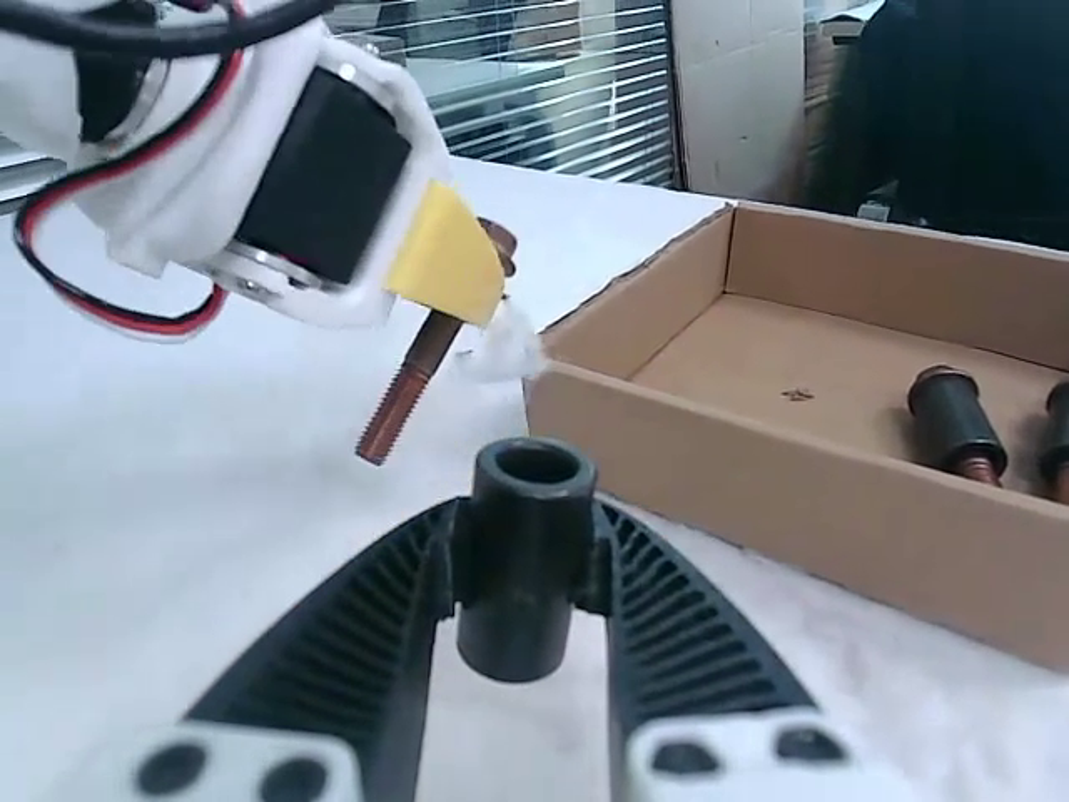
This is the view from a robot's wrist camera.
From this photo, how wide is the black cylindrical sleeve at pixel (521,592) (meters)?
0.020 meters
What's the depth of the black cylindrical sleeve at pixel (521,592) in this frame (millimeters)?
117 millimeters
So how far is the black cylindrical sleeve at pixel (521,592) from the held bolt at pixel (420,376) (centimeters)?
8.6 centimeters
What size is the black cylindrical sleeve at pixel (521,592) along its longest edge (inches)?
1.6 inches
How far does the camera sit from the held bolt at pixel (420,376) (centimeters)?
19.0 centimeters
